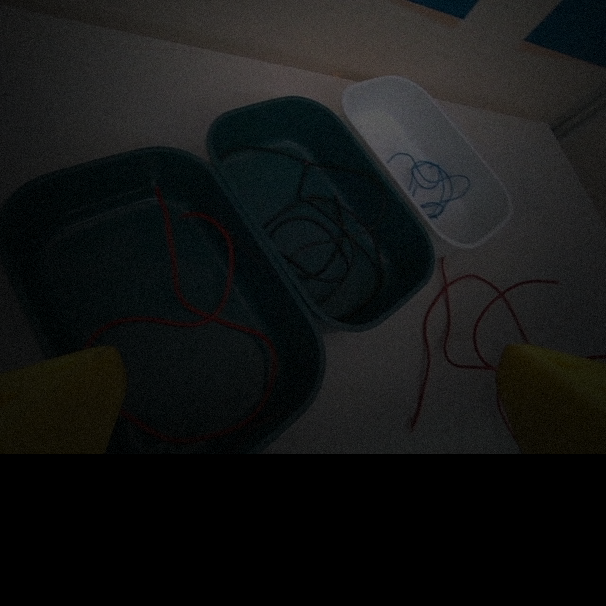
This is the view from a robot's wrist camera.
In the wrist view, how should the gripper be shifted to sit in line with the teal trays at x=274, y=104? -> 3 cm to the left, 2 cm up.
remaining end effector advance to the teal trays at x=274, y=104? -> 34 cm.
